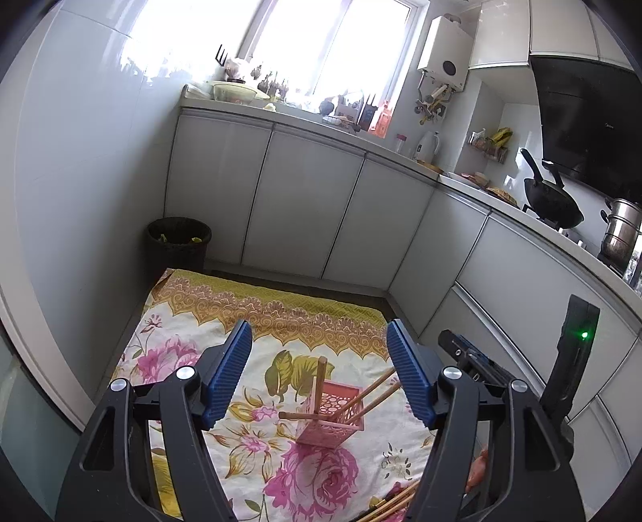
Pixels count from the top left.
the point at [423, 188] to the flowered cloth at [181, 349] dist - 116.3 centimetres
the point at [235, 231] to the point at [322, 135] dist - 55.0 centimetres
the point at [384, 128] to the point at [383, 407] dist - 157.8 centimetres
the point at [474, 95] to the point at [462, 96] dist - 11.9 centimetres
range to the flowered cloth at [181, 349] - 38.3 centimetres
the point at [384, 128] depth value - 143.3 centimetres
